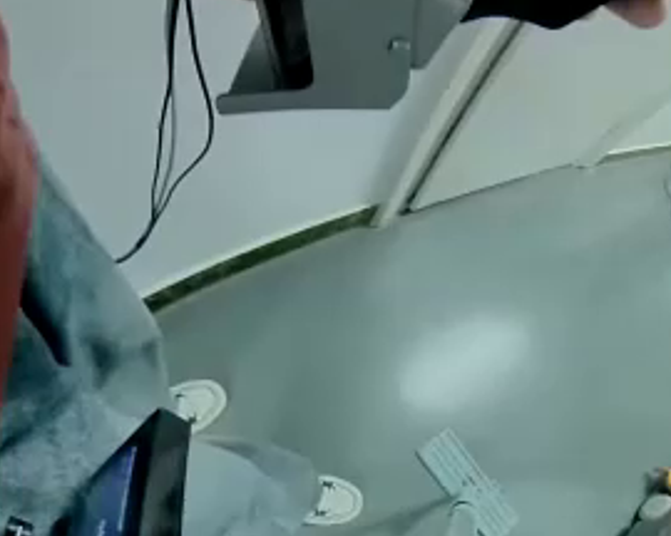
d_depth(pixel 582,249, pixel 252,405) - 1.6 ft
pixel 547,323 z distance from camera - 4.3 ft
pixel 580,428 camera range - 3.7 ft
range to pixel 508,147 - 4.1 ft
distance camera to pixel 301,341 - 3.7 ft
